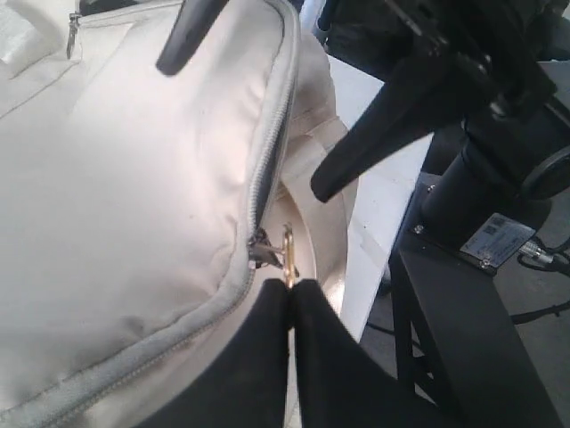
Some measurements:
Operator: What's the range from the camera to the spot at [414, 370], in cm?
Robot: The depth is 43.3cm.
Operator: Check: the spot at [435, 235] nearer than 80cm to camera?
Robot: Yep.
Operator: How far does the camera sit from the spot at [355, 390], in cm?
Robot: I'd estimate 6.8cm.
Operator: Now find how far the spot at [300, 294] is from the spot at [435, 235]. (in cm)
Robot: I'd say 36.5cm.
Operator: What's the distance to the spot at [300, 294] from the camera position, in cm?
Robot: The spot at [300, 294] sits about 10.3cm away.
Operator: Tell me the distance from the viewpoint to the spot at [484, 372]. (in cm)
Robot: The spot at [484, 372] sits about 39.1cm away.
